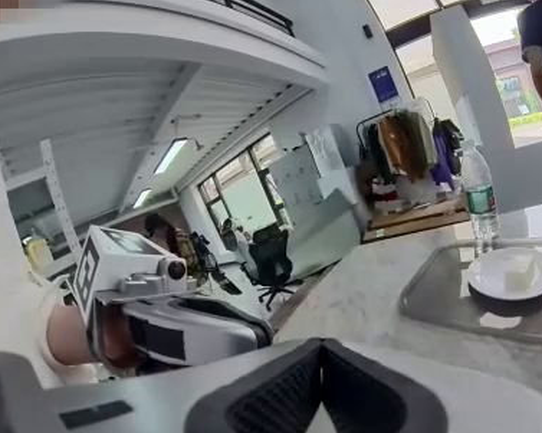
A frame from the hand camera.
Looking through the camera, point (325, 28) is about 276.5 centimetres away.
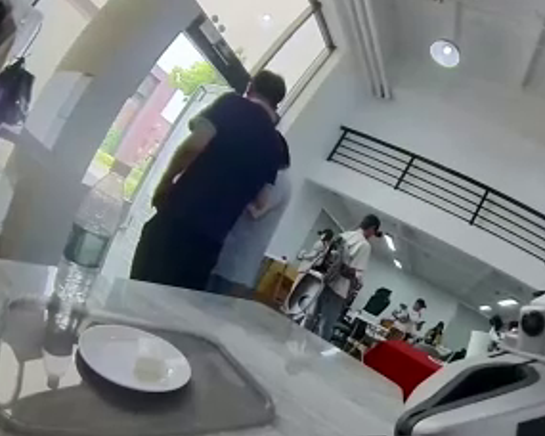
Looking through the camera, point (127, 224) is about 423.5 centimetres away.
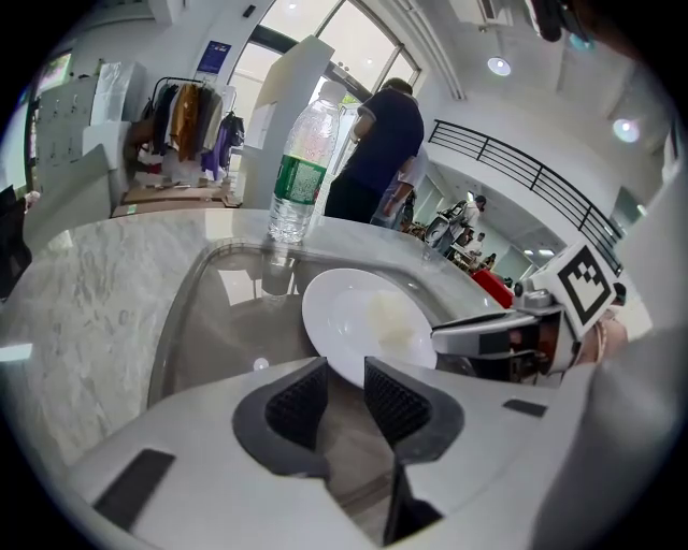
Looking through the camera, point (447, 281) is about 43.1 centimetres away.
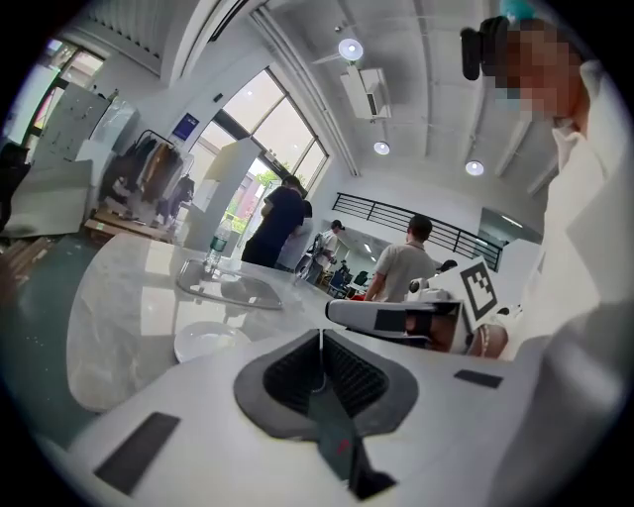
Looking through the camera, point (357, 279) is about 390.1 centimetres away.
